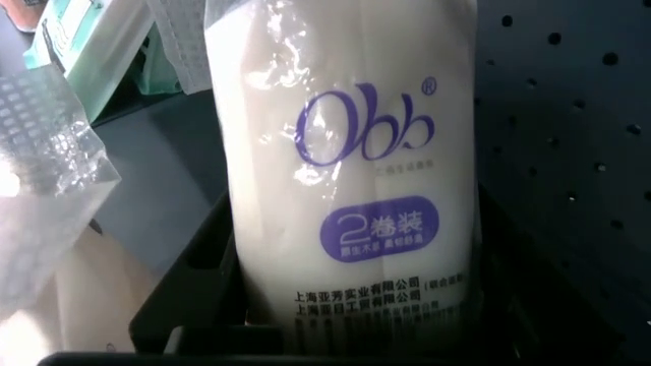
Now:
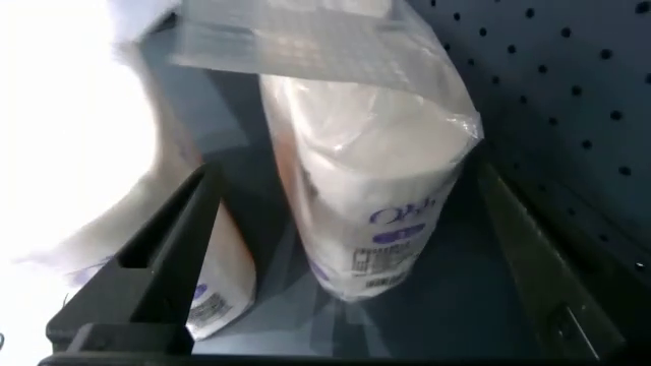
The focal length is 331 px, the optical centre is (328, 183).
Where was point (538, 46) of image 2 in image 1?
[584, 133]
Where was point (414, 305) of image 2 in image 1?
out of view
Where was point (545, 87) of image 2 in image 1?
[599, 180]
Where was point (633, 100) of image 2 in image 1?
out of view
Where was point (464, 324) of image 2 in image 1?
out of view
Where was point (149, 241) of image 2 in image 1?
on the gripper
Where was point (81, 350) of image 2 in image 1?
on the gripper
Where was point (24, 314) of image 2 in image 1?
out of view
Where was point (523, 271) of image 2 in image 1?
on the gripper
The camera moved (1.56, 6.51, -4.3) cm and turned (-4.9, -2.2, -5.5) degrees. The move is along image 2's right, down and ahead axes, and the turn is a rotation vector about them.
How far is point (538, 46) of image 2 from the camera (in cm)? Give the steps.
Match in image 1: (584, 133)
Lens distortion: small
Corrected for the turn = (584, 133) rotated by (4.9, 2.2, 5.5) degrees = (614, 128)
Parallax in y = 128 - 46 = 82 px
Pixels from centre = 128 - 183 = -55 px
Depth = (focal length * move down - pixels from centre * move ahead) / parallax = (331 * 6.51 - (-55) * (-4.3)) / 82 = (2154.81 - 236.5) / 82 = 1918.31 / 82 = 23.4 cm
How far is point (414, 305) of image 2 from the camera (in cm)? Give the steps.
Match in image 1: out of view, so can't triangulate
Depth by eye ~ 22.8 cm
